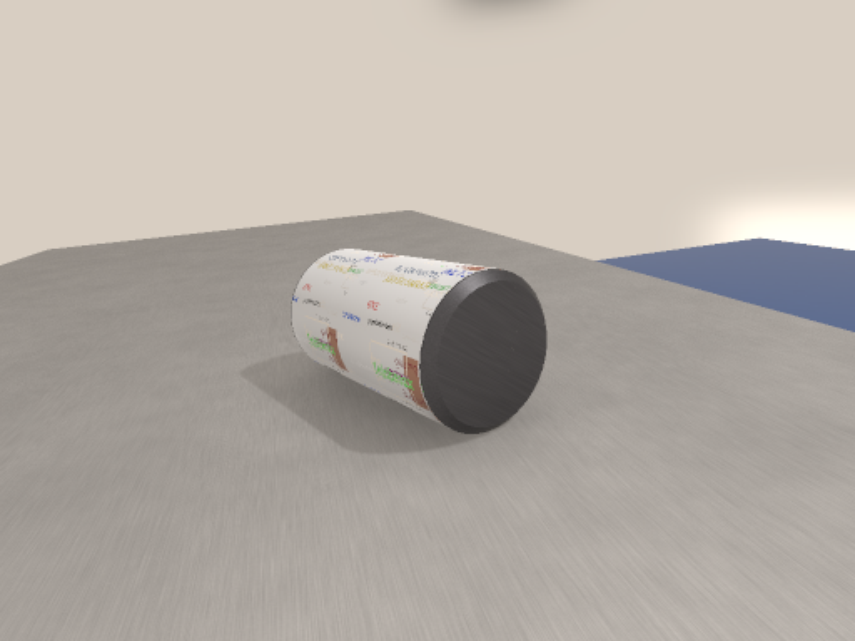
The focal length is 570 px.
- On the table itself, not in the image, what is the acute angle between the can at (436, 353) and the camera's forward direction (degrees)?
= 35
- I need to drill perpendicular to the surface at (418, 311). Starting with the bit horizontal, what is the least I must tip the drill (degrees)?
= 40
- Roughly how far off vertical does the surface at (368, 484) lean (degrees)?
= 90
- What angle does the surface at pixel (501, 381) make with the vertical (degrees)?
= 0
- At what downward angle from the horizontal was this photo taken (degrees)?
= 16
